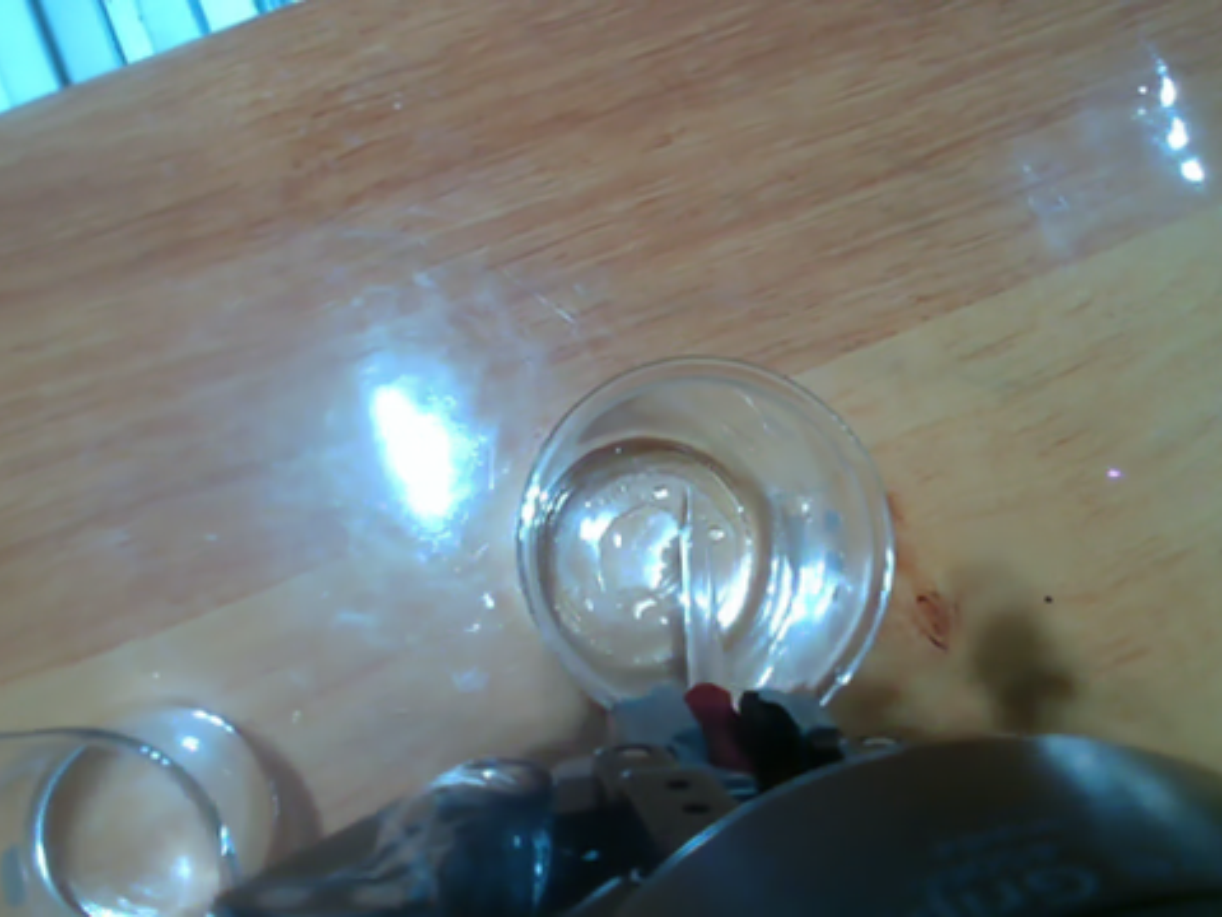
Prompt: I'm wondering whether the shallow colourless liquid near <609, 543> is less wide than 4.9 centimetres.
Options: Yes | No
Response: No

